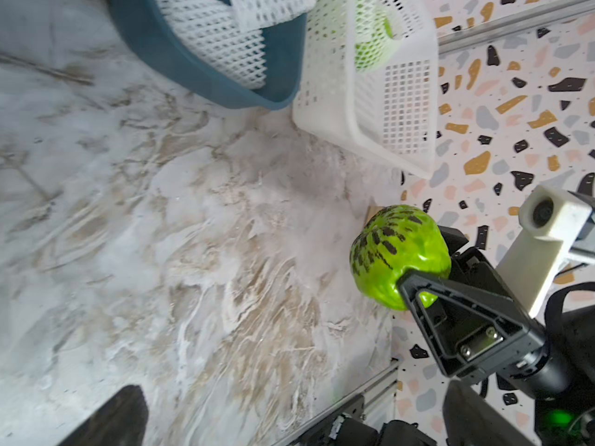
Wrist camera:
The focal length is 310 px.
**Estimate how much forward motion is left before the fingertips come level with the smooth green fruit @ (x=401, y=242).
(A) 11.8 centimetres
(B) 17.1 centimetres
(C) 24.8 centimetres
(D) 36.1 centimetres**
(A) 11.8 centimetres

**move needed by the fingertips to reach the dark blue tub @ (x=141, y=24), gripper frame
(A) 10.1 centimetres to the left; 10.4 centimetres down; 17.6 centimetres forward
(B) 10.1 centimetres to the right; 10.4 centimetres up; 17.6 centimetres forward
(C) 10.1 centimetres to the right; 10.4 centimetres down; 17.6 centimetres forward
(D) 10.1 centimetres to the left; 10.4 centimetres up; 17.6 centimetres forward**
(D) 10.1 centimetres to the left; 10.4 centimetres up; 17.6 centimetres forward

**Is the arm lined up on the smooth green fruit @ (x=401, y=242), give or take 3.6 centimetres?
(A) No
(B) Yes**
(A) No

